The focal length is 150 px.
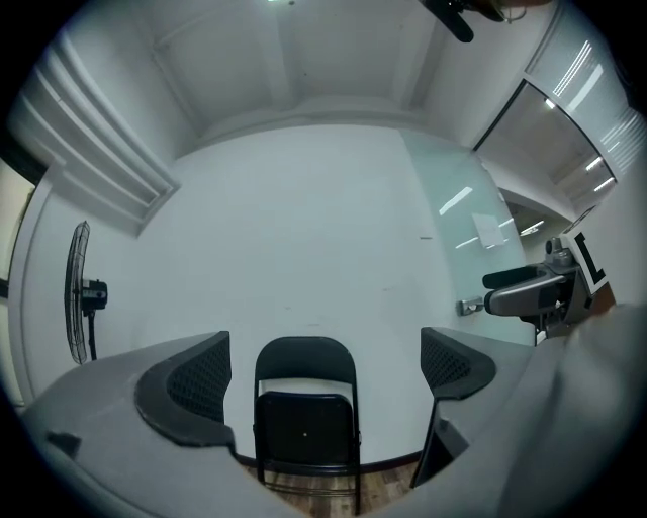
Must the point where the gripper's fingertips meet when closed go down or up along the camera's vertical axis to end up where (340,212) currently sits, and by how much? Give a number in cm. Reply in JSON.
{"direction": "up", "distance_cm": 30.5}

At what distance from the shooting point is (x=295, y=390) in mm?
578

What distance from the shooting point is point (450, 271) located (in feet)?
2.33

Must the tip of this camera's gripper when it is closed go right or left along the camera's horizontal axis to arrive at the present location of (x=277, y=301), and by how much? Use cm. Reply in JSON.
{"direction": "left", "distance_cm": 24.5}

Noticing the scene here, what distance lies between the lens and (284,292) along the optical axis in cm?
71.9

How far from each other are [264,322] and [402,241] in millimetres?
827

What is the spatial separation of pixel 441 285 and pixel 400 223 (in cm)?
41.2

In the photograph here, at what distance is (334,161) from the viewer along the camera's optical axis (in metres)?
0.95

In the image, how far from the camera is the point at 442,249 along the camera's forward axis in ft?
2.47

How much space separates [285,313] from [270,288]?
0.14 m

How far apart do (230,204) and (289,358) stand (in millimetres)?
958

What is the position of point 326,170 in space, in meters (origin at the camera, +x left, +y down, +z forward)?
(0.003, -0.575, 0.925)

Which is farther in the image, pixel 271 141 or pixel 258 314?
pixel 271 141

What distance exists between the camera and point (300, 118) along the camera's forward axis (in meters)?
1.37

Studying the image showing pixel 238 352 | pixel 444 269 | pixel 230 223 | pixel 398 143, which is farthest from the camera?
pixel 398 143

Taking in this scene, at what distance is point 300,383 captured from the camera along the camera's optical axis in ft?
1.93

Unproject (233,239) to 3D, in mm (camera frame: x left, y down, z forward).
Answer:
(544, -108, 807)

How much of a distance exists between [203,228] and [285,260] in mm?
637

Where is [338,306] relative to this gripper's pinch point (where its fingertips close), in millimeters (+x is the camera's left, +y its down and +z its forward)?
(-47, 173, 586)

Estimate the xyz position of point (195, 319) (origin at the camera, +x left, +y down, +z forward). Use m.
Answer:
(0.742, 0.349, 0.677)

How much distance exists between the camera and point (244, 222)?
836 mm

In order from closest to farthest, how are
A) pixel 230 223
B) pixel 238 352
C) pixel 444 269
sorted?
pixel 238 352 < pixel 444 269 < pixel 230 223

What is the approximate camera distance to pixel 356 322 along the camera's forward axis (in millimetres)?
672

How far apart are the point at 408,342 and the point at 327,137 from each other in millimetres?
1478

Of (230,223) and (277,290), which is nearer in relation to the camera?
(277,290)

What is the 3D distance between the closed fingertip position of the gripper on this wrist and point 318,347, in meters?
0.60

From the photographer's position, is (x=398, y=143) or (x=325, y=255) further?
(x=398, y=143)
